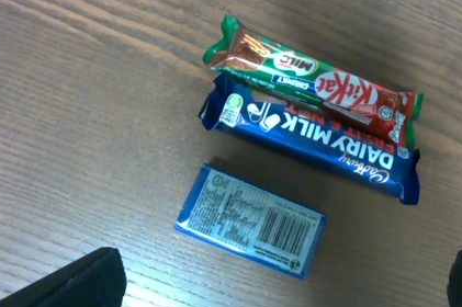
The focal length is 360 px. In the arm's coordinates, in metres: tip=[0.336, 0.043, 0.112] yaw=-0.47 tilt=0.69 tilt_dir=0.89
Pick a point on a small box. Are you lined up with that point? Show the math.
Small box: pixel (249, 218)
Going straight down, the gripper lands at: (249, 245)
Error right in the image ≈ -0.001 m
Error up in the image ≈ 0.014 m
Image right, in the arm's axes = (cos(yaw), sin(yaw)) = (cos(-0.47), sin(-0.47)) = (0.892, -0.453)
Image up, in the arm's axes = (-sin(yaw), cos(yaw)) = (0.453, 0.892)
Move = error right * image right + error up * image up = -0.001 * (0.892, -0.453) + 0.014 * (0.453, 0.892) = (0.005, 0.013) m
Goal = tip + move = (0.336, 0.043) + (0.005, 0.013) = (0.341, 0.056) m
Distance to move = sqrt(0.005^2 + 0.013^2) = 0.014 m
Lined up (within 0.02 m)? 0.014 < 0.02, so yes
